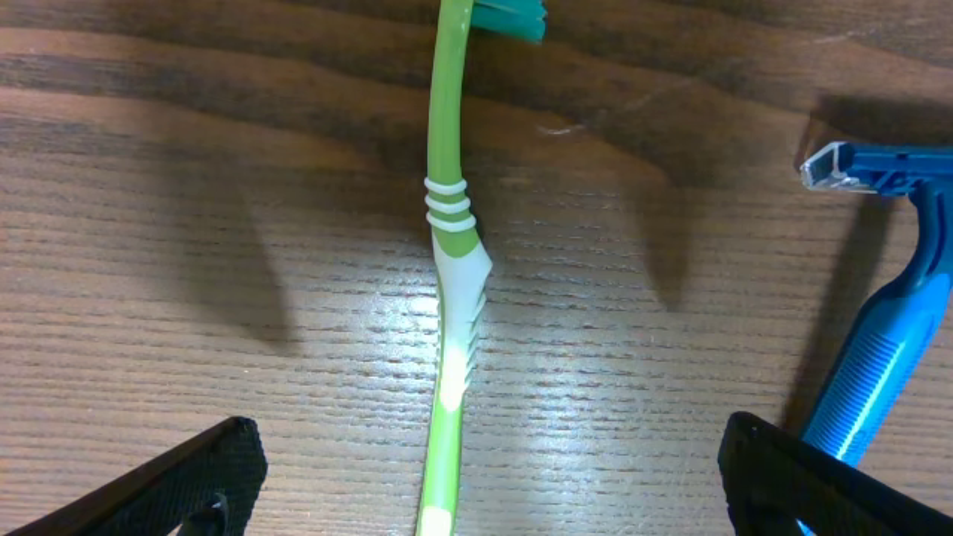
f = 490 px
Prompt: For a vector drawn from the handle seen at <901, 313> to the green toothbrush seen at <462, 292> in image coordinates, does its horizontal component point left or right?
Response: left

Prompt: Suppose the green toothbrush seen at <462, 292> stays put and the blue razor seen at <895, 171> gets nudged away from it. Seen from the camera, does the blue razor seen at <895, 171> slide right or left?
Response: right

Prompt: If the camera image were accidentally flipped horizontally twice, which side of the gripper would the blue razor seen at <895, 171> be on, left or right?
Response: right

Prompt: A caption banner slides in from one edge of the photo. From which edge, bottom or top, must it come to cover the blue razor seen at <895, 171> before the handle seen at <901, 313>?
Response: top

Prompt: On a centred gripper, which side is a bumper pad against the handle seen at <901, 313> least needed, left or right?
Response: left

